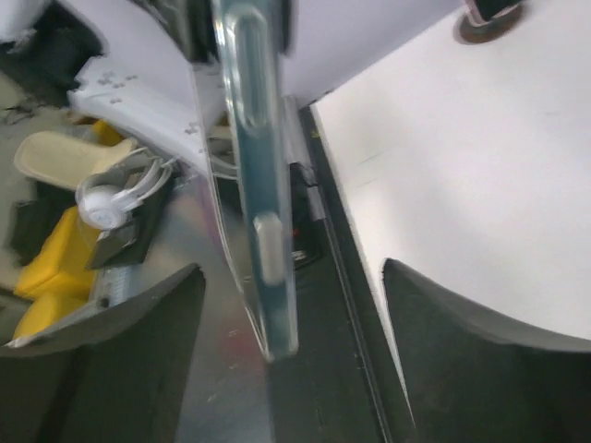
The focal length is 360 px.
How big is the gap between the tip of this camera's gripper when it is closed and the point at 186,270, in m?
0.043

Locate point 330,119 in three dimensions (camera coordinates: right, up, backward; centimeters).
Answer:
(5.9, 18.9, -63.7)

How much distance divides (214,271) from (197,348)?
12.7cm

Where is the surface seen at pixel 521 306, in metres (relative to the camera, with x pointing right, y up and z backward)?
(0.214, -0.077, -0.339)

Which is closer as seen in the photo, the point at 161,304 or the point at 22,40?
the point at 161,304

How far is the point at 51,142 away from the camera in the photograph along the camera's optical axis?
2.155 metres

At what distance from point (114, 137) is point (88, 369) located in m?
3.217

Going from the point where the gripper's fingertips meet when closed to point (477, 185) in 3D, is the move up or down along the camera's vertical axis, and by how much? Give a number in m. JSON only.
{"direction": "up", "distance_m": 0.065}

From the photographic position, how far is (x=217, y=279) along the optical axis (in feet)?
1.968

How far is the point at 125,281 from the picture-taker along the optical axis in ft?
2.486

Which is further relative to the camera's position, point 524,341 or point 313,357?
point 313,357

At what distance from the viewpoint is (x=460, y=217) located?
41.6 cm

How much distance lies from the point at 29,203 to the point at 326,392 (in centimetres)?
260.0

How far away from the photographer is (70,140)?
2.213 metres

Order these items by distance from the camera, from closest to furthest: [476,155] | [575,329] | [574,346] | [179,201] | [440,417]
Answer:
[574,346]
[440,417]
[575,329]
[476,155]
[179,201]

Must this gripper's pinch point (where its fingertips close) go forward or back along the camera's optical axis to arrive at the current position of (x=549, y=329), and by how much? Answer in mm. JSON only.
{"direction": "forward", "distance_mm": 170}

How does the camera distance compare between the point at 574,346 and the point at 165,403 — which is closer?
the point at 574,346

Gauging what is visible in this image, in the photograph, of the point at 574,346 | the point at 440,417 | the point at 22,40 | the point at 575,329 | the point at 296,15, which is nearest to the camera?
the point at 574,346

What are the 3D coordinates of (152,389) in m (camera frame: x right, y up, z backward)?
(-0.038, -0.044, -0.095)

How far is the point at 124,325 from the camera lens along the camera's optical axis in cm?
8.4

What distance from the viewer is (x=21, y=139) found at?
104.67 inches

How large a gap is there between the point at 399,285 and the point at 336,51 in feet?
2.246

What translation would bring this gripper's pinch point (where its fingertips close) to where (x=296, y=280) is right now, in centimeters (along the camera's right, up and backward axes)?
(0.2, -5.7, -35.2)

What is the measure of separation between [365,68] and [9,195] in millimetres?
2795

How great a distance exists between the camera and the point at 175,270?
67.7 centimetres

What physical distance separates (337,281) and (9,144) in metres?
3.078

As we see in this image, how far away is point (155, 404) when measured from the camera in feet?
0.317
